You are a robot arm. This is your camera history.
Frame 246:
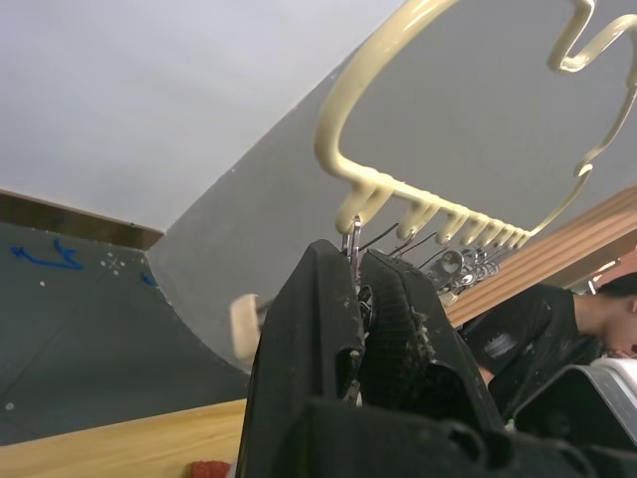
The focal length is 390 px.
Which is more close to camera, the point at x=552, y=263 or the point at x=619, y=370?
the point at x=619, y=370
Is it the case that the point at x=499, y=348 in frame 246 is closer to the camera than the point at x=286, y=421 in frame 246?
no
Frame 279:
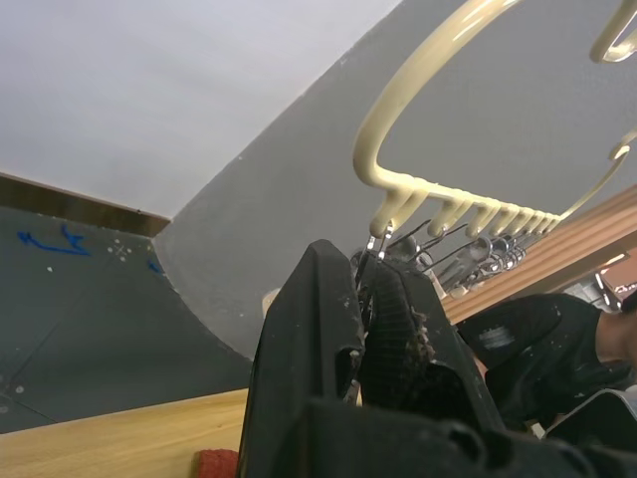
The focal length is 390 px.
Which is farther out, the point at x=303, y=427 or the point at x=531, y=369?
the point at x=531, y=369
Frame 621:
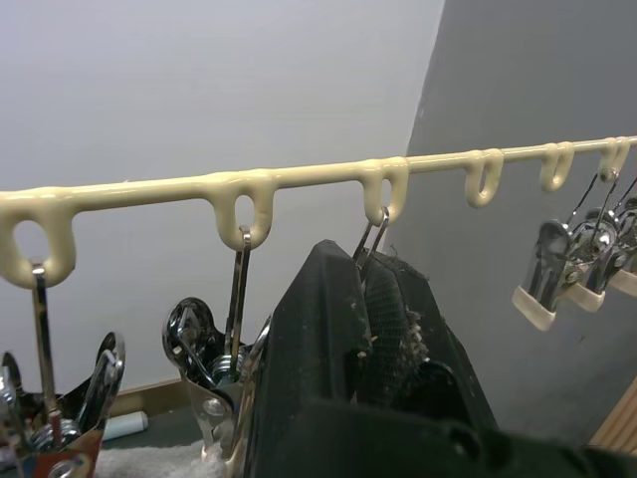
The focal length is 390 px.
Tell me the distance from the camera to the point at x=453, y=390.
6.2 cm
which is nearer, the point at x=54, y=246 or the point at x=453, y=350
the point at x=453, y=350
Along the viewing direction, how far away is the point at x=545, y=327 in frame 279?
91.3 cm
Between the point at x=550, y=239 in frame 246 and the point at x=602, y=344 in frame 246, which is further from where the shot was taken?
the point at x=602, y=344 in frame 246
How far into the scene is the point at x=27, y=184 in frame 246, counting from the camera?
83.3 cm
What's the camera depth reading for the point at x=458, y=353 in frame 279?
6.4 cm
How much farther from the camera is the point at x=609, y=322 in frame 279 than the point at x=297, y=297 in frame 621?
79.1 cm
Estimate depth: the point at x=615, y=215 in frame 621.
18.4 cm
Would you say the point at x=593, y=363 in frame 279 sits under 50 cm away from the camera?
no
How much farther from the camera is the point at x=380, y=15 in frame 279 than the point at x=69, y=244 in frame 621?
85.6 cm
